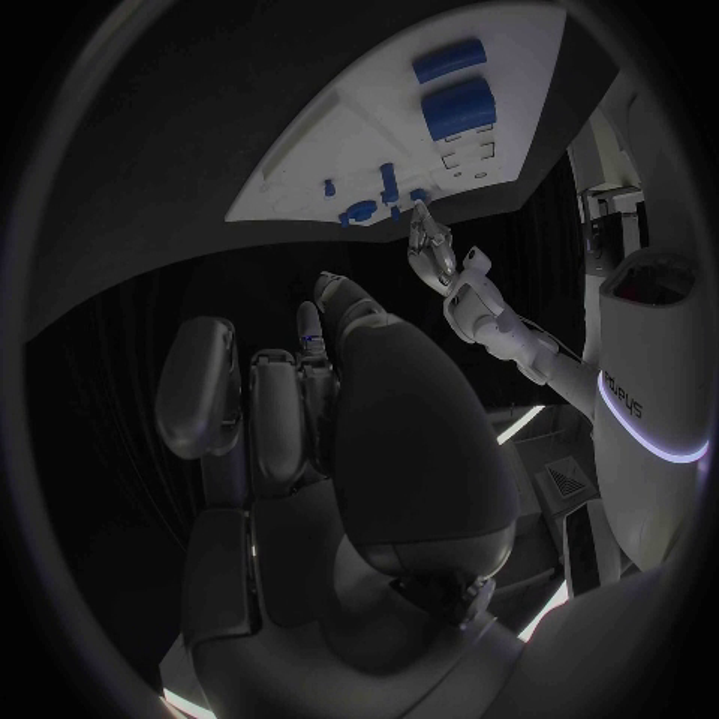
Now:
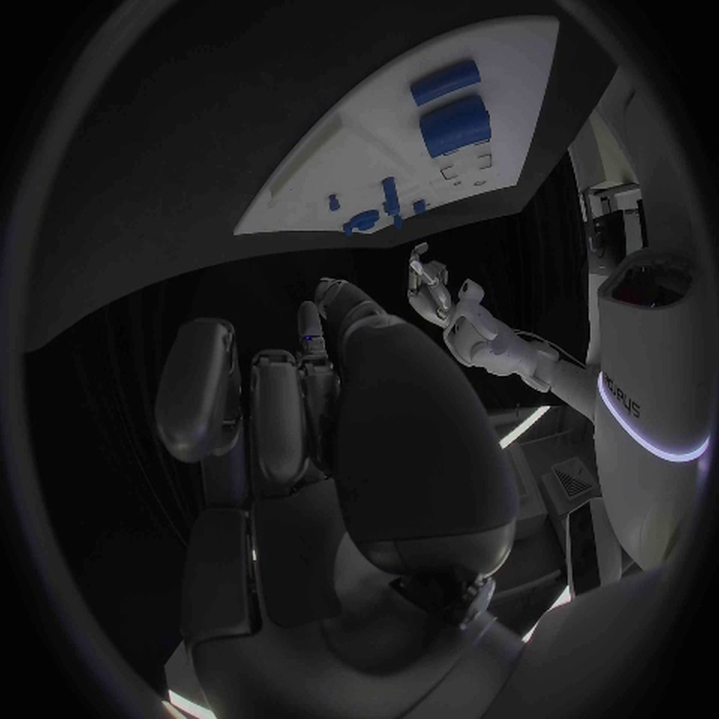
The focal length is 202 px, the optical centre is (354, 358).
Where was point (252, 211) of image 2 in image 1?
[244, 196]
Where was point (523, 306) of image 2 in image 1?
[520, 305]
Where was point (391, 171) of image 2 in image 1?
[390, 156]
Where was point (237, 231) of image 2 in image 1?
[228, 217]
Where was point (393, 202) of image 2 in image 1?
[391, 192]
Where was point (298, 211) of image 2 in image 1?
[293, 198]
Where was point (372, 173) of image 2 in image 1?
[370, 157]
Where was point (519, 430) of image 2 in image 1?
[513, 429]
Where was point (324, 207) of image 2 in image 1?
[319, 193]
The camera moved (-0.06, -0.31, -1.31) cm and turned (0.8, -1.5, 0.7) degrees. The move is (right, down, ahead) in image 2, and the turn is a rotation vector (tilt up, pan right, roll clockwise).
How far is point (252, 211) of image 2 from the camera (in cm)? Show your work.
Match in image 1: (244, 196)
Lens distortion: too large to triangulate
Depth by eye: about 21.1 cm
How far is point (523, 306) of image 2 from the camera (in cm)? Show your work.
Match in image 1: (520, 305)
Lens distortion: too large to triangulate
Depth by eye: about 100.5 cm
